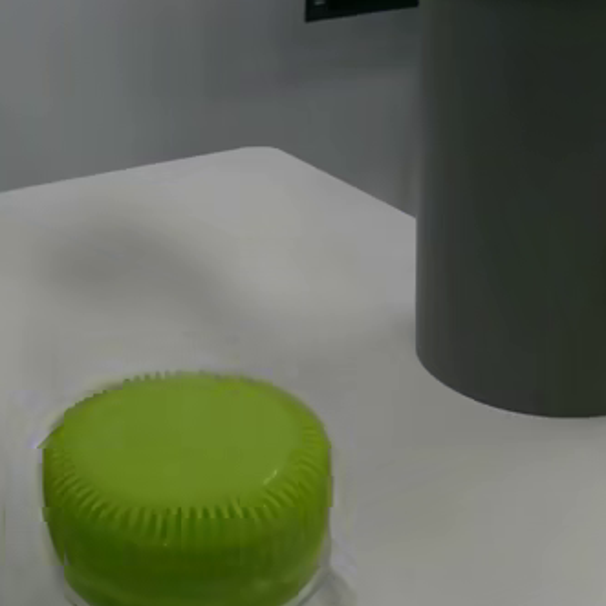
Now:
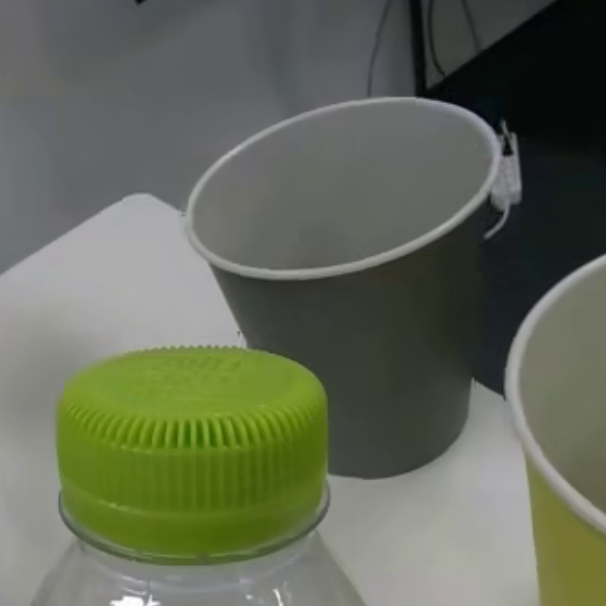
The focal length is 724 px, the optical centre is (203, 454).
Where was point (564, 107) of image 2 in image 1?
out of view
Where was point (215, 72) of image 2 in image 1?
[346, 142]
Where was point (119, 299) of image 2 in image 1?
[225, 211]
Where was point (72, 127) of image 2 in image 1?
[194, 140]
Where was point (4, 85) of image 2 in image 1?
[144, 73]
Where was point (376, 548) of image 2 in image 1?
[532, 487]
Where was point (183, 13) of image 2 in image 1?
[336, 74]
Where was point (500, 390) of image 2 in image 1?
hidden
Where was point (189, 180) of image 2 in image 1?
hidden
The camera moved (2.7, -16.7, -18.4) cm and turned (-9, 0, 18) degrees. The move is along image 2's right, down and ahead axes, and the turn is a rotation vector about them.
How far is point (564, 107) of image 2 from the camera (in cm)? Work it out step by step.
In image 1: out of view, so can't triangulate
Estimated depth ≈ 218.1 cm
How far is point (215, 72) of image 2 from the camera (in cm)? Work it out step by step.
In image 1: (346, 142)
Lens distortion: small
With the camera's turn undone = (346, 142) rotated by (9, 0, -18) degrees = (227, -35)
Disparity in y = -35 − 72 = -107 px
Pixels from centre = -35 − 454 = -489 px
Depth = (focal length × move down − pixels from centre × move ahead) ÷ disparity = (724 × (-16.7) − (-489) × (-18.4)) ÷ (-107) = (-12090.8 − 8997.6) ÷ (-107) = -21088.4 ÷ (-107) = 197.1 cm
